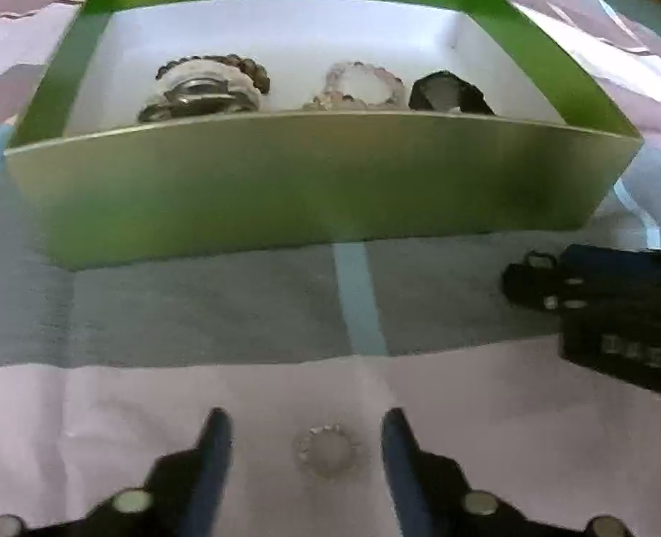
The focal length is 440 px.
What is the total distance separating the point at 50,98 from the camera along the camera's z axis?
15.3 cm

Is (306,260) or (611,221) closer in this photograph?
(306,260)

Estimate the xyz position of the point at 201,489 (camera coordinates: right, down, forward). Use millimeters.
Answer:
(-27, 46, 82)

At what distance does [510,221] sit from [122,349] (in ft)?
0.622

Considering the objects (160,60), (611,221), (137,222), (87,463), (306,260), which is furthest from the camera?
(160,60)

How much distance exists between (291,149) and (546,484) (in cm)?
16.1

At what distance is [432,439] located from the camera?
0.154 m

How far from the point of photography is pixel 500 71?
0.280 m

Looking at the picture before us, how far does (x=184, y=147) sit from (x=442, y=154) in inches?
3.72

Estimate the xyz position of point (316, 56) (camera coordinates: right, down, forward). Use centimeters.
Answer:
(-0.8, -15.4, 29.5)

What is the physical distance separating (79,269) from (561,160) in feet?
0.728

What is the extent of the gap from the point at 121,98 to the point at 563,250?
0.277 meters

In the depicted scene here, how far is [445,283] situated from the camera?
0.641ft

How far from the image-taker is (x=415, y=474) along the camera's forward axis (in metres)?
0.087

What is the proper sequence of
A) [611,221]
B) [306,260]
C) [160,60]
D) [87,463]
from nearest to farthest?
[87,463]
[306,260]
[611,221]
[160,60]

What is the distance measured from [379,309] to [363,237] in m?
0.036

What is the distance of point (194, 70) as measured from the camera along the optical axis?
0.675 ft

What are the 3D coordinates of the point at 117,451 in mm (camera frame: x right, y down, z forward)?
(-76, 64, 135)

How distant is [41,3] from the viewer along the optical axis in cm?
35.8

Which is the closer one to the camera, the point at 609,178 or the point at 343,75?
the point at 609,178

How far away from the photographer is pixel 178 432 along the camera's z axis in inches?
5.64

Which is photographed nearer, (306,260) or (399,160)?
(399,160)

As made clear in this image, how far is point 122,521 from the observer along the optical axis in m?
0.065
